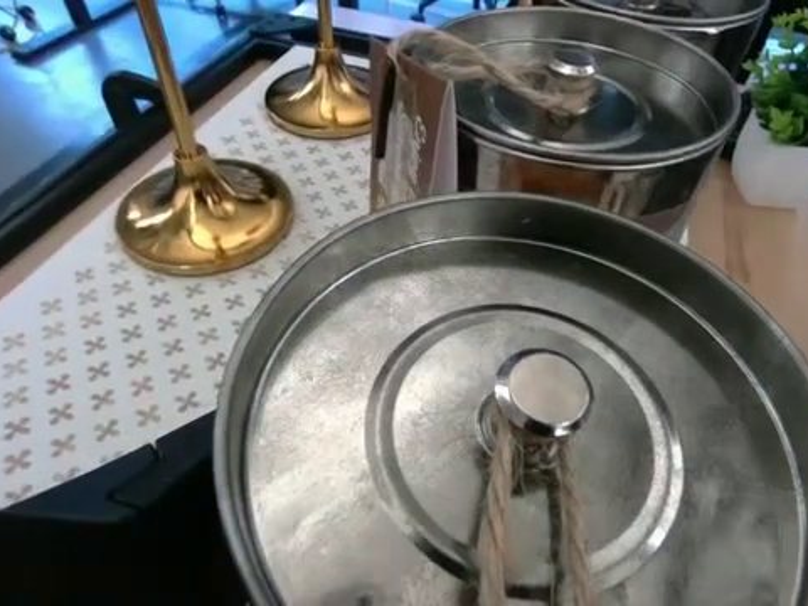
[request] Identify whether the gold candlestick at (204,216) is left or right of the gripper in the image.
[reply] left
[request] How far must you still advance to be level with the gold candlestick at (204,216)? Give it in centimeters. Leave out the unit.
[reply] 10.4
